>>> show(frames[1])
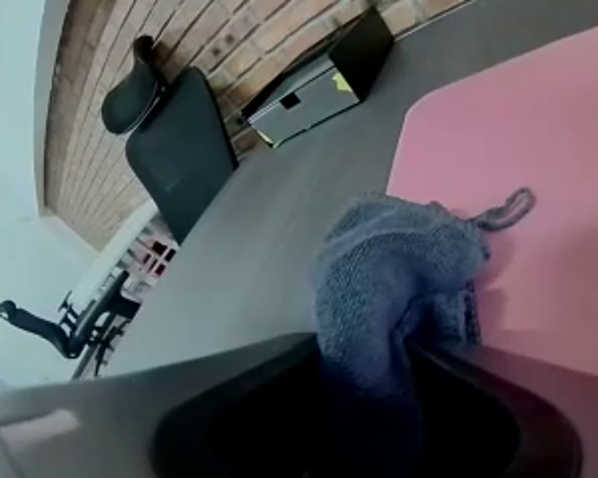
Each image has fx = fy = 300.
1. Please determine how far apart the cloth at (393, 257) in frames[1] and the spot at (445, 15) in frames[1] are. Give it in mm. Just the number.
535
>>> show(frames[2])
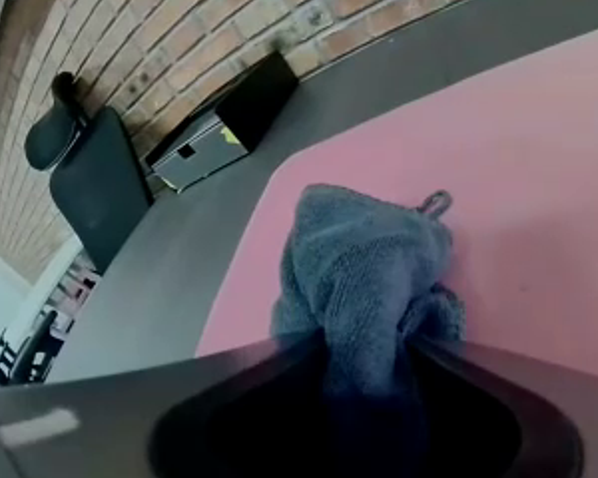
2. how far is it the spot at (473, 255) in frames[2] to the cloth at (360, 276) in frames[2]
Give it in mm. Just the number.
59
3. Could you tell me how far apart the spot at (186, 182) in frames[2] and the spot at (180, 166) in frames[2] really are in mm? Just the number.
33
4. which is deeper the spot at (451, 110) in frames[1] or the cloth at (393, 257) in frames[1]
spot at (451, 110) in frames[1]
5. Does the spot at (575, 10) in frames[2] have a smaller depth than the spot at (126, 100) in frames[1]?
yes
